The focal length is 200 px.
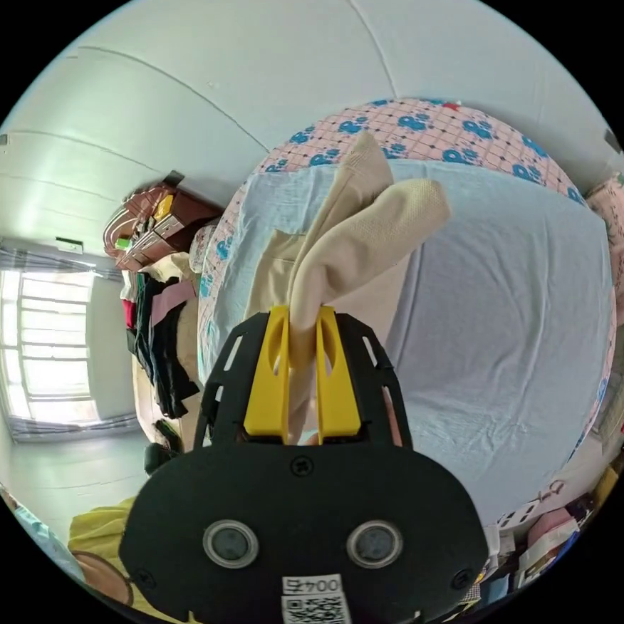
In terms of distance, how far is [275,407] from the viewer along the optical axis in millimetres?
64

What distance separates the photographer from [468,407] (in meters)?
0.259

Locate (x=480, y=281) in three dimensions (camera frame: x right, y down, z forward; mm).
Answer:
(292, -55, 269)

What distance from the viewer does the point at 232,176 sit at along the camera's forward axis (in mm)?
785

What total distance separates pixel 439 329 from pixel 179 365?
1.473 metres

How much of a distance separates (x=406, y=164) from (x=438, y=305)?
0.314 metres

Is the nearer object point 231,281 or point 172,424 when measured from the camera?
point 231,281

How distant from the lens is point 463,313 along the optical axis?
11.07 inches

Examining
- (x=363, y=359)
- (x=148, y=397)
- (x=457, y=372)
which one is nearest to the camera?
(x=363, y=359)

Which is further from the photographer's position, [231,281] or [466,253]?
[231,281]

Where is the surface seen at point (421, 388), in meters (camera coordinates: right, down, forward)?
(0.193, 0.133, 0.303)

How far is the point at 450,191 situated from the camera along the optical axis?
29.5 cm

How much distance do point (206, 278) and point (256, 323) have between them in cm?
62.7

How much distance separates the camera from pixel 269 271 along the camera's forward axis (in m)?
0.437

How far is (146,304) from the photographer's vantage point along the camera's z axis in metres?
1.048

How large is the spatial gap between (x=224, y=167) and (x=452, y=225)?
0.933 meters

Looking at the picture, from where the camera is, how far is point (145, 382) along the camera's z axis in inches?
68.52

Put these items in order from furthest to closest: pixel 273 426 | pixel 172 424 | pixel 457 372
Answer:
pixel 172 424 → pixel 457 372 → pixel 273 426

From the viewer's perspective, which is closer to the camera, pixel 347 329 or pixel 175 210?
pixel 347 329

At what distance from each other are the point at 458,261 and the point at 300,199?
15.04 inches

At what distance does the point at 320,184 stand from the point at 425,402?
0.525 m

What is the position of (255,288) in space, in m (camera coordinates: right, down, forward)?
(-0.129, -0.053, 0.437)

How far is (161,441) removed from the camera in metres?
1.160
